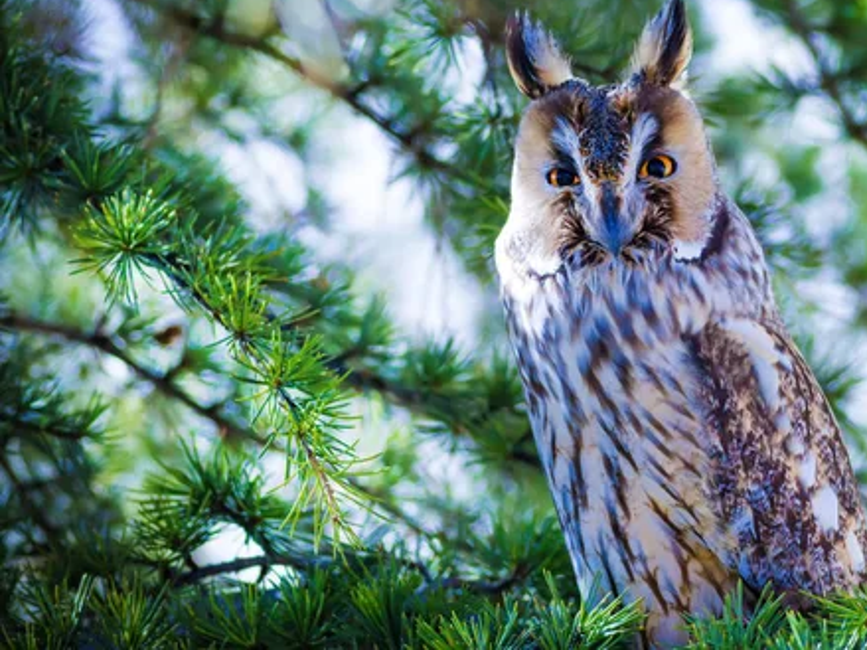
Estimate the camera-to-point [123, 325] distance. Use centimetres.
71.0
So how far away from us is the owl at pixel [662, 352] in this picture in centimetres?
69.2
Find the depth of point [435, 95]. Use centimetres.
74.5
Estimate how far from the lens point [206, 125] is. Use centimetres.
87.5
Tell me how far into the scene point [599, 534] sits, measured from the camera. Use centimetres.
69.2
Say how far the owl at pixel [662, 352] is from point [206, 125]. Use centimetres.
32.7
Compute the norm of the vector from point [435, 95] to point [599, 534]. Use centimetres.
22.0
